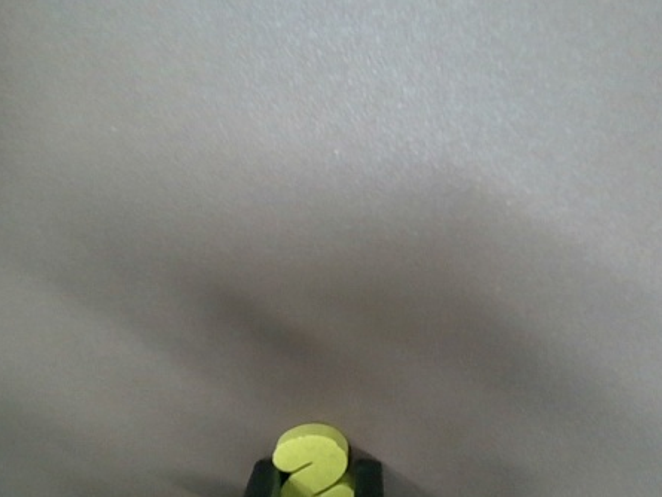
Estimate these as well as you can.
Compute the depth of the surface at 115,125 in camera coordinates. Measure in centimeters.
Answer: About 15.0 cm
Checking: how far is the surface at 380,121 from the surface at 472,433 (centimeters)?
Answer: About 8.6 cm
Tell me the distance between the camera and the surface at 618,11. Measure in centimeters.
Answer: About 13.7 cm
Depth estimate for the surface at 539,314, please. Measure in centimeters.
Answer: About 14.8 cm
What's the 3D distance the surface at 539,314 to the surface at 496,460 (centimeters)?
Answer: About 4.2 cm
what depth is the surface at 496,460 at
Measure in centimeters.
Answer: About 15.4 cm
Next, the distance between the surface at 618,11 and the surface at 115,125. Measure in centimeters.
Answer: About 12.6 cm
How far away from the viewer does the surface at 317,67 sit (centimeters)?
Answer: About 14.4 cm
